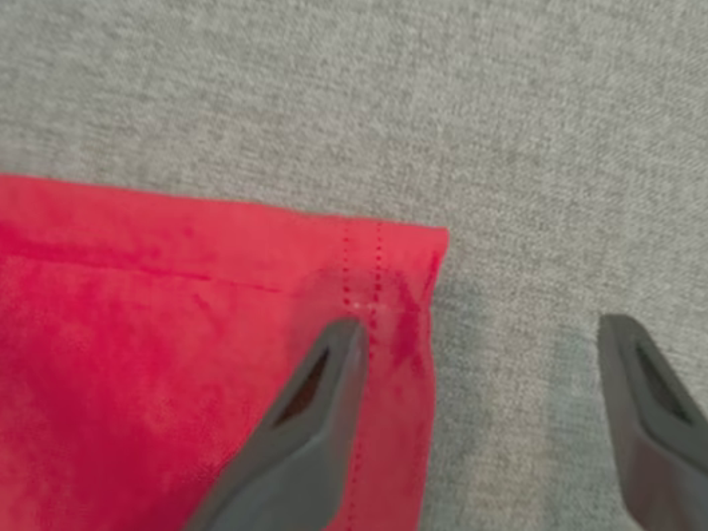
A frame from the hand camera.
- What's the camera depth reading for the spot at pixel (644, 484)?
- Around 8.1 centimetres
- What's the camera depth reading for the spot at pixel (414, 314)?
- Around 12.1 centimetres
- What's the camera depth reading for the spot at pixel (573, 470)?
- Around 12.4 centimetres
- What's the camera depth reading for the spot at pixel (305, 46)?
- Around 12.8 centimetres
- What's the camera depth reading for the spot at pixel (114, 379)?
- Around 12.1 centimetres
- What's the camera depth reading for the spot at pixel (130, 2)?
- Around 12.7 centimetres
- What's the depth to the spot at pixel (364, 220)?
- Around 12.3 centimetres
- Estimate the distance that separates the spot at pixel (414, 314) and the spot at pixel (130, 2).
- Around 7.7 centimetres
